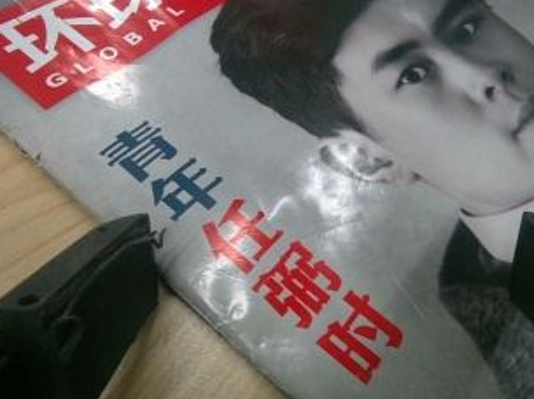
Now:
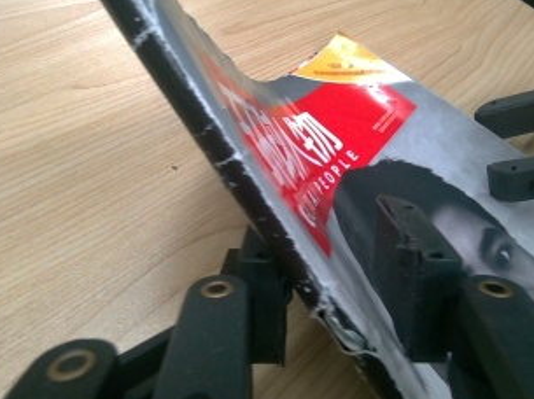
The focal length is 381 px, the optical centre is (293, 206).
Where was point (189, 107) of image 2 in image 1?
moved
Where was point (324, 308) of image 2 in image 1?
moved
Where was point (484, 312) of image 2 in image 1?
on the gripper
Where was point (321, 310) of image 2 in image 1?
moved
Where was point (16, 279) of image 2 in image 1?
out of view
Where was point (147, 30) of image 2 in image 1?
moved
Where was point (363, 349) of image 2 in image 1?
moved
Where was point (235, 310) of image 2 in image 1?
on the gripper
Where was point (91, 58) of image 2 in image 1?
out of view
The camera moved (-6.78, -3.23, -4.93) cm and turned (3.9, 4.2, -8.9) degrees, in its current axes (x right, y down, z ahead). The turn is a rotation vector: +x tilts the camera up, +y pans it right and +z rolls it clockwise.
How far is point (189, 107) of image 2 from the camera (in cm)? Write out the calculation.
In image 1: it moved, so can't triangulate
Depth ≈ 6.1 cm
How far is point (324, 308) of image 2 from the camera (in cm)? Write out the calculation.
In image 1: it moved, so can't triangulate
Depth ≈ 7.4 cm
